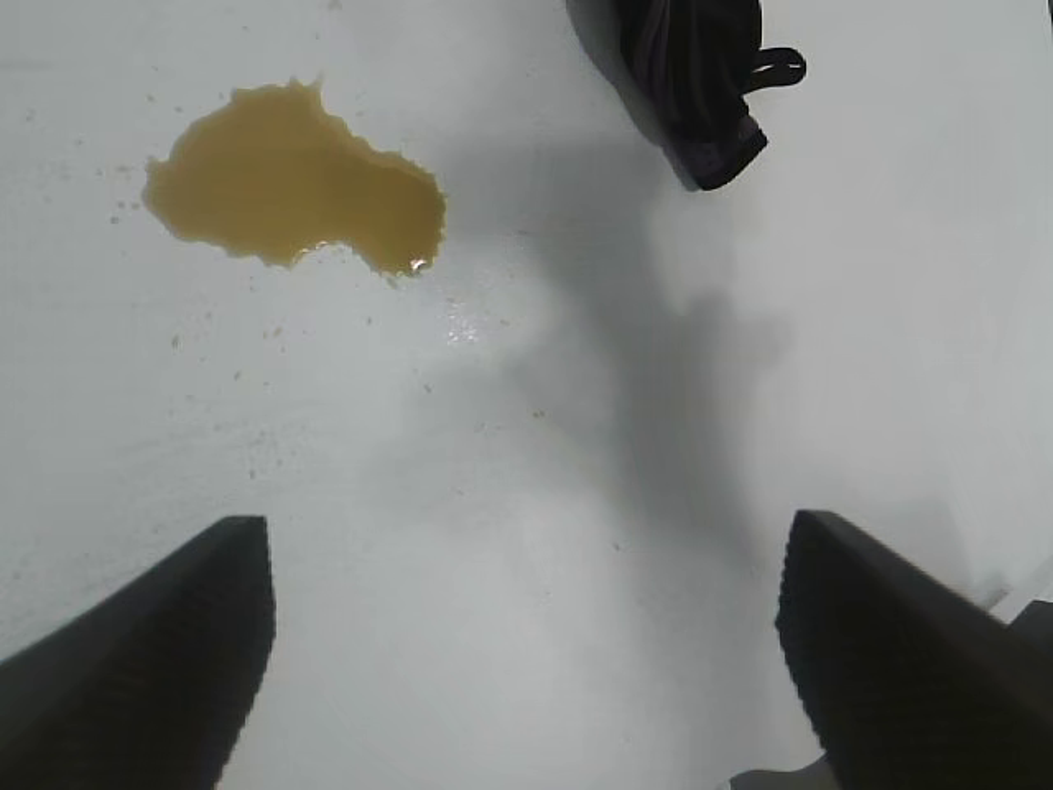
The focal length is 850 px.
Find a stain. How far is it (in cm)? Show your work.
Pixel: (269, 180)
Endpoints: (171, 151), (444, 202)
Span in pixels = √((444 - 171)² + (202 - 151)²) = 278 px
True span ≈ 9.6 cm
Distance from the camera = focal length · true span / span in pixels = 850 · 9.6 / 278 = 29.4 cm
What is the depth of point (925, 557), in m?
0.474
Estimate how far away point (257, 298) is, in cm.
30.5
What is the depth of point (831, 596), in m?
0.107
